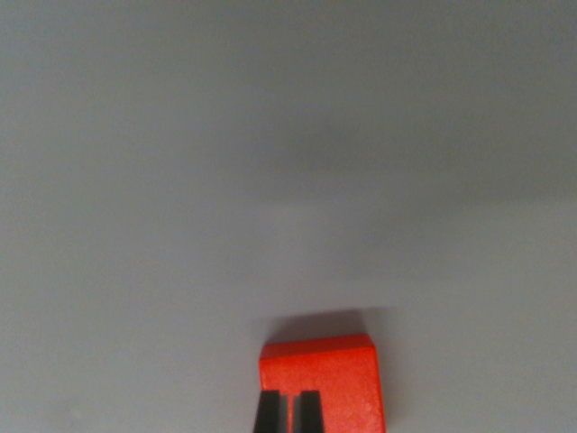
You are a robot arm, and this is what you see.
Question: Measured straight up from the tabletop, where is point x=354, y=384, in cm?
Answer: Its height is 1.7 cm.

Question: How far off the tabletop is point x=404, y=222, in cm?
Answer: Its height is 0.0 cm.

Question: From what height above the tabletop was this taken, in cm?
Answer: The camera is at 22.4 cm.

